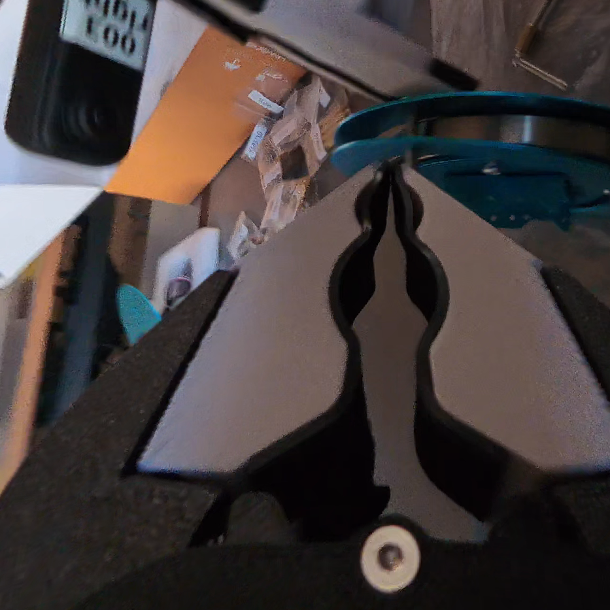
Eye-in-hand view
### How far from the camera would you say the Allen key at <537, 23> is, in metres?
0.231 m

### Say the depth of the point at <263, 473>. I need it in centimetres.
7.0 cm

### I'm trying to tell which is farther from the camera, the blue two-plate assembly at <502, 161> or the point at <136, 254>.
the point at <136, 254>

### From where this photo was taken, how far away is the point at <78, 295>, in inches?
51.7 in

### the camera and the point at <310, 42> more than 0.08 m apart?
yes

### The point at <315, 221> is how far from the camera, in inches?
4.3 in

